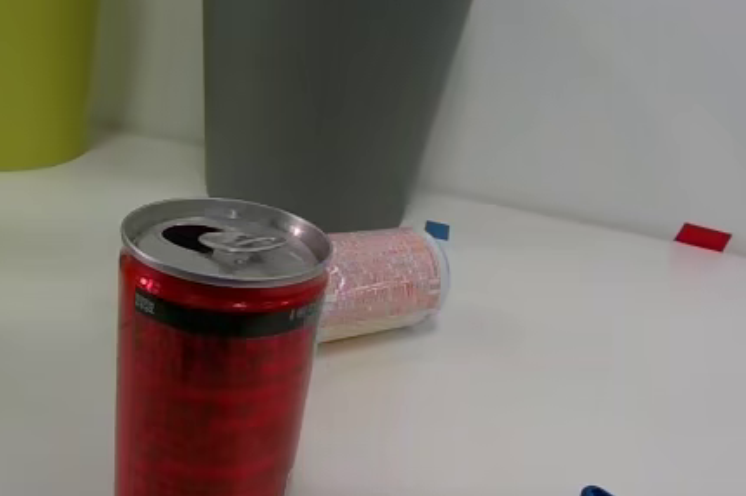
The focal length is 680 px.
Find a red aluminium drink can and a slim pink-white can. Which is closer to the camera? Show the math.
Red aluminium drink can: pixel (217, 392), depth ≈ 16.0 cm
Slim pink-white can: pixel (379, 281), depth ≈ 32.6 cm
Depths: 16.0 < 32.6
Answer: red aluminium drink can
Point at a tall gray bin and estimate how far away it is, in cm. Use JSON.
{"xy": [339, 19], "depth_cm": 40.1}
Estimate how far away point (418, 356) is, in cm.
34.9
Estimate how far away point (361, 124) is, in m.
0.440
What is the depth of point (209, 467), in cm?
17.1
